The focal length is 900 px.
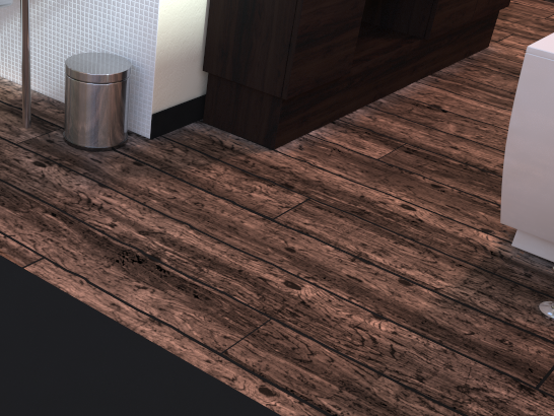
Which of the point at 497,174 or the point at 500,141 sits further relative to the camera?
the point at 500,141

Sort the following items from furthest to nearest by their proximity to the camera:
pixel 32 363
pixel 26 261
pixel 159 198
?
pixel 159 198, pixel 26 261, pixel 32 363

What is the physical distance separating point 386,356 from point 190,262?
60 centimetres

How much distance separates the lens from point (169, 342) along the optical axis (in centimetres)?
213

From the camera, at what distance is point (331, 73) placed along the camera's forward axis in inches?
127

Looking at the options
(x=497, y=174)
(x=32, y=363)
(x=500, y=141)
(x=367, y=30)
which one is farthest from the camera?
(x=367, y=30)

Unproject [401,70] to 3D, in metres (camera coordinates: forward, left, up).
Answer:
(3.77, -0.50, 0.56)

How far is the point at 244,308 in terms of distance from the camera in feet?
7.52

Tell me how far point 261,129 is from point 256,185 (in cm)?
32

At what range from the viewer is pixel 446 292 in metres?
2.49

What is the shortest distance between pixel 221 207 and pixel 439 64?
173cm

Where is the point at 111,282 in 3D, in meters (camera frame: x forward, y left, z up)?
(2.31, 0.43, -0.19)

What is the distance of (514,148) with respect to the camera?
96.6 inches

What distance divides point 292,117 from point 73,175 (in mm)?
812

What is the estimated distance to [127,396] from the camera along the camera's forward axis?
783mm

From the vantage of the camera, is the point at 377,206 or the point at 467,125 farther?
the point at 467,125

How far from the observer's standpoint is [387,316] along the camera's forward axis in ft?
7.71

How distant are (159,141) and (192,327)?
1075mm

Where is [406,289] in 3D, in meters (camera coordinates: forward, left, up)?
(2.47, -0.35, -0.22)

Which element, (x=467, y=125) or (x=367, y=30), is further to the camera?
(x=367, y=30)

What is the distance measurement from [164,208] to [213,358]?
0.72m

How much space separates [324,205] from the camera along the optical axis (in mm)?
2842

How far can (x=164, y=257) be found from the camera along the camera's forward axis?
2.46 metres
